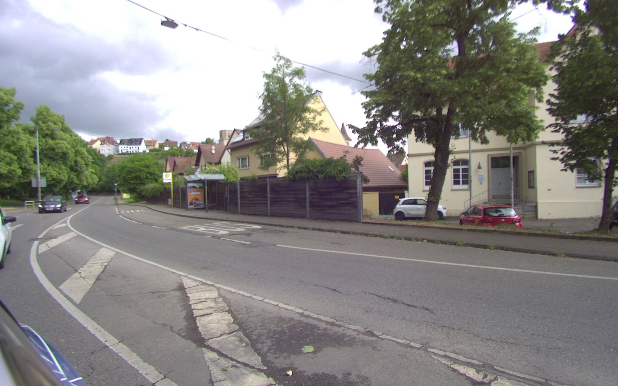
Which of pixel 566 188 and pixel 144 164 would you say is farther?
pixel 144 164

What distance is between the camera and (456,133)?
16.2m

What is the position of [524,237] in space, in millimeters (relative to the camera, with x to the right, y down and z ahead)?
(5922, 1204, 8625)

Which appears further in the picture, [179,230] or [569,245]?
[179,230]

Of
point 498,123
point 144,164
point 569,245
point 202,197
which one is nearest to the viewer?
point 569,245

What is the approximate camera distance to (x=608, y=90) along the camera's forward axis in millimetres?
7870

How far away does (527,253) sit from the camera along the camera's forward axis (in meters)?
7.20

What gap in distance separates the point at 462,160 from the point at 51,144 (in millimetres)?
55021

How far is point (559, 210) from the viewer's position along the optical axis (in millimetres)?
19189

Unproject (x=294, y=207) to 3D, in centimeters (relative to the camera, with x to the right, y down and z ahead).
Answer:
(-46, 76, 1605)

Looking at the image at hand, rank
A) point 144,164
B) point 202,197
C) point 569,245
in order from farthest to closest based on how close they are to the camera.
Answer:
1. point 144,164
2. point 202,197
3. point 569,245

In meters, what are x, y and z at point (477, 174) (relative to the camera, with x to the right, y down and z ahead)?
(12.46, -1.23, 23.06)

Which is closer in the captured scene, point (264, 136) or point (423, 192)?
point (264, 136)

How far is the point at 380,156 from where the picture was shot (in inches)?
1501

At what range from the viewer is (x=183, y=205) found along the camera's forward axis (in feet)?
96.1

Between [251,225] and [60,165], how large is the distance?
165ft

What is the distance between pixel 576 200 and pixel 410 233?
15.5 meters

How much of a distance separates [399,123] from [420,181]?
939cm

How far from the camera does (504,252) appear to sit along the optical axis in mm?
7501

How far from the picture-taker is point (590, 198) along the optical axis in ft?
61.4

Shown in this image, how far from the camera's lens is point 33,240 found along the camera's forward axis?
11378 millimetres

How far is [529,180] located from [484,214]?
11019 millimetres

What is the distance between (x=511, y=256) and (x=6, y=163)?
145 feet
